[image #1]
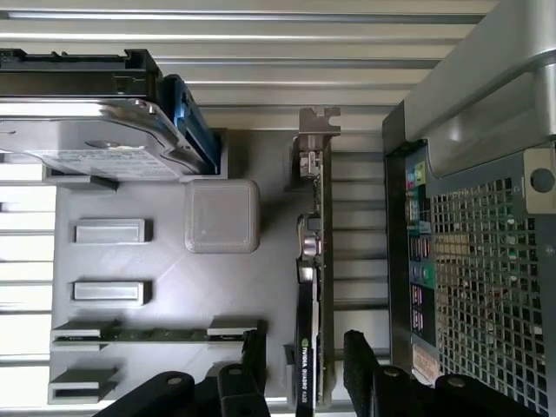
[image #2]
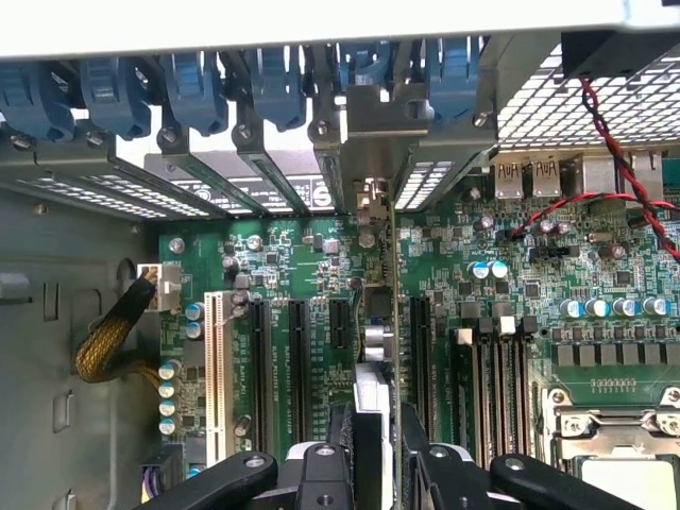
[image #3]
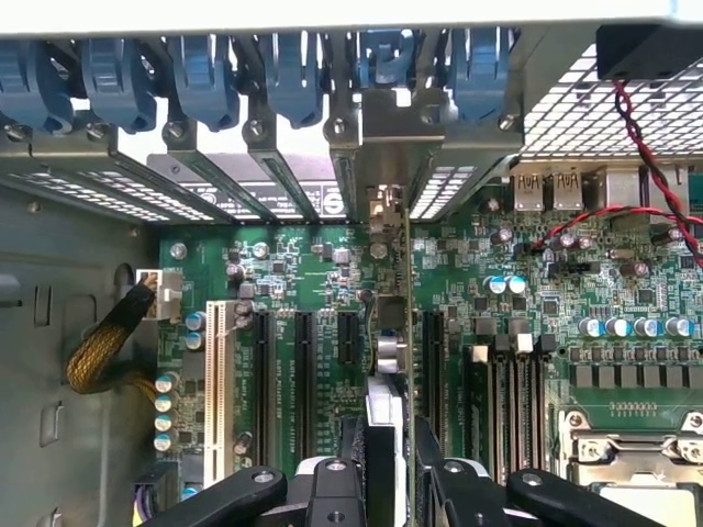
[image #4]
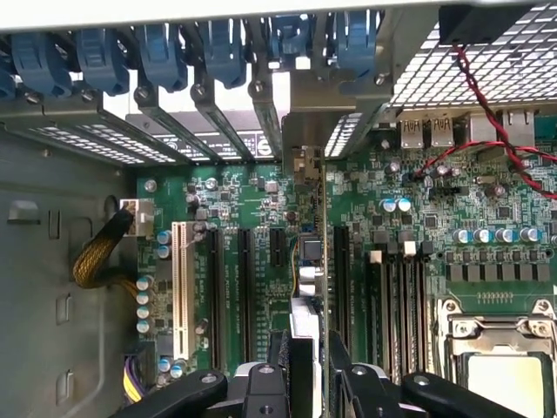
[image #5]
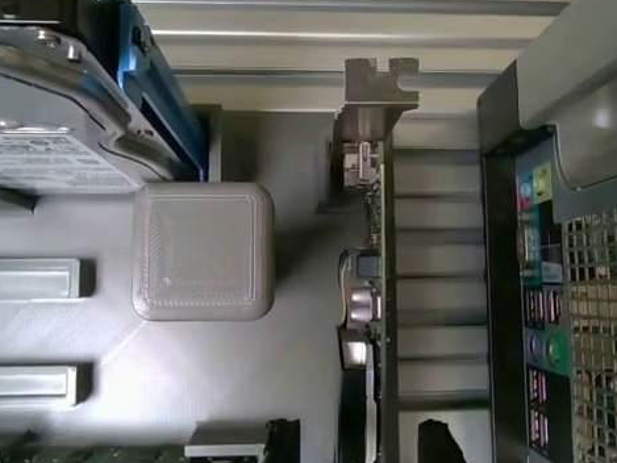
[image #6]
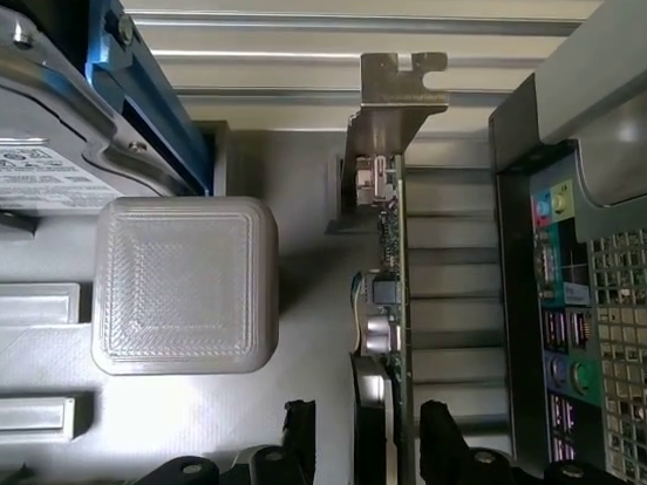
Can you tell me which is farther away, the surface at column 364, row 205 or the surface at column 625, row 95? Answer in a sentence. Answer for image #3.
It's the surface at column 364, row 205.
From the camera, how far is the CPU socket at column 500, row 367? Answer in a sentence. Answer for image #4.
I'd estimate 8 in.
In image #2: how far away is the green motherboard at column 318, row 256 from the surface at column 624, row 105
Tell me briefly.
About 6 in, straight-line.
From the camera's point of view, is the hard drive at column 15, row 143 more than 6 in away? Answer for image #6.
no
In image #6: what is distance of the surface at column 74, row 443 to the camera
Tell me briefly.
8 in.
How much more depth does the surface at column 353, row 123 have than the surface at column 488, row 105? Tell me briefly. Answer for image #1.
Looks like 5 in.
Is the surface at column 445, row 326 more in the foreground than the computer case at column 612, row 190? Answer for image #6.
no
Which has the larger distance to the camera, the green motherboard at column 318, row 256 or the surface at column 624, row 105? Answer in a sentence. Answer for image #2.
That's the green motherboard at column 318, row 256.
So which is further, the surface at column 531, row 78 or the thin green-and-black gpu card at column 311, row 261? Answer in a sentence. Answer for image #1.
That's the thin green-and-black gpu card at column 311, row 261.
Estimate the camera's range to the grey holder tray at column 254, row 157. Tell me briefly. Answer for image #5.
About 10 in from the camera.
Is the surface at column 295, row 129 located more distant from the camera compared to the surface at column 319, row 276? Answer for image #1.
yes
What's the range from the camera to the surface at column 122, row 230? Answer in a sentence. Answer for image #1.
It's 10 in away.
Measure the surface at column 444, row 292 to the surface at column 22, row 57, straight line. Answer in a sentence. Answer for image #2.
They're about 7 in apart.
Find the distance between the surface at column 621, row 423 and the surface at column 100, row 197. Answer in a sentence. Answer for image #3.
They're about 10 in apart.
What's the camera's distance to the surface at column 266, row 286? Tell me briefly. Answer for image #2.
Depth: 9 in.
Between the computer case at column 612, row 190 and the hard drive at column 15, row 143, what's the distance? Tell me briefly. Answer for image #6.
~7 in
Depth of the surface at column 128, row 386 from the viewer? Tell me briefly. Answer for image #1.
Approximately 10 in.
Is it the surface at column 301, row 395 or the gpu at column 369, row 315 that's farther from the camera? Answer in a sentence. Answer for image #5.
The surface at column 301, row 395 is further.
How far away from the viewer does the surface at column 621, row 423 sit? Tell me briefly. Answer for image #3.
Approximately 8 in.
